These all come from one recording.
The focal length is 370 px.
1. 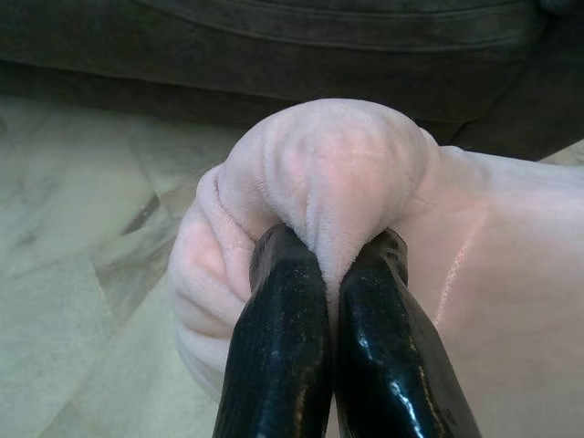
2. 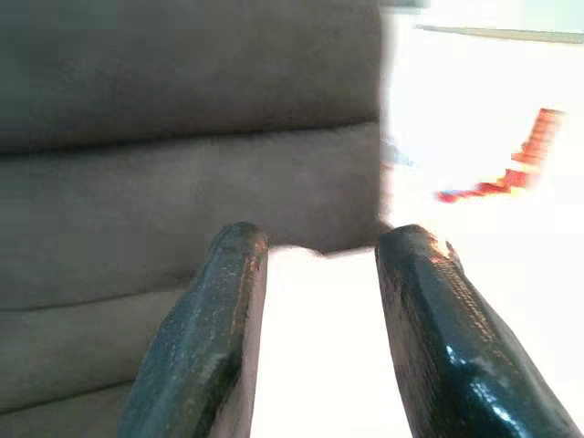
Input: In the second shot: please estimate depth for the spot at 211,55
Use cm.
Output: 44 cm.
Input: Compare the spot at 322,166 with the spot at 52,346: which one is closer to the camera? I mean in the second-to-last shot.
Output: The spot at 322,166.
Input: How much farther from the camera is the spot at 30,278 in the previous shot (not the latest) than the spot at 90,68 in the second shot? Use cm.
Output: 28 cm.
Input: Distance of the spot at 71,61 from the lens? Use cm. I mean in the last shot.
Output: 40 cm.
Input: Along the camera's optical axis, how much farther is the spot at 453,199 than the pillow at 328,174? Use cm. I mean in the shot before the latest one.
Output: 4 cm.
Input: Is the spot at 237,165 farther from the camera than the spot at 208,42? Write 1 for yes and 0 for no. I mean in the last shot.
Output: 1
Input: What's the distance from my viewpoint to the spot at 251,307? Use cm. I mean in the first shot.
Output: 6 cm.
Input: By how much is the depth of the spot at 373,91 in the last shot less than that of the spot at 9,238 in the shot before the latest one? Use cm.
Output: 18 cm.
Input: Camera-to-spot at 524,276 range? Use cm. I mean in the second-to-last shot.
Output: 12 cm.
